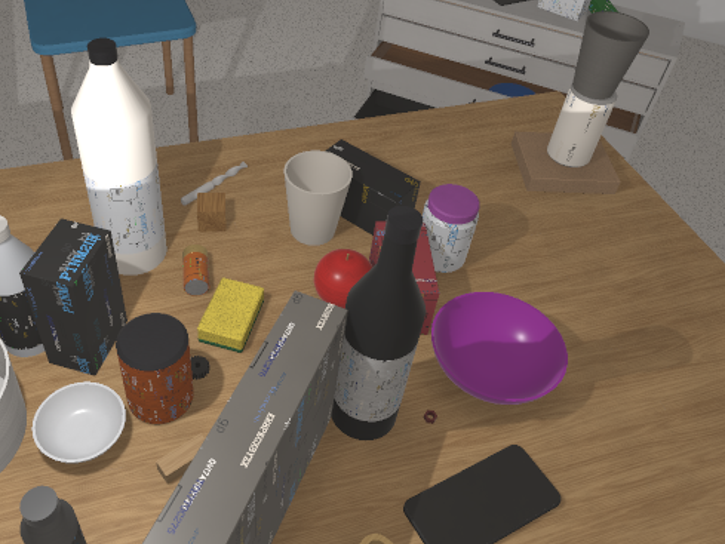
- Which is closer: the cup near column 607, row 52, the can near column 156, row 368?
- The can is nearer.
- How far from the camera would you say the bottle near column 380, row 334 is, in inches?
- Estimated at 26.3 in.
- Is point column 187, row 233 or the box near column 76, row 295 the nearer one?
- I'd say the box near column 76, row 295.
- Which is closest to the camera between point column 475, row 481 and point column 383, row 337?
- Should be point column 383, row 337.
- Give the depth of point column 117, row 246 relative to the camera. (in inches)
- Roughly 34.7 in from the viewpoint.
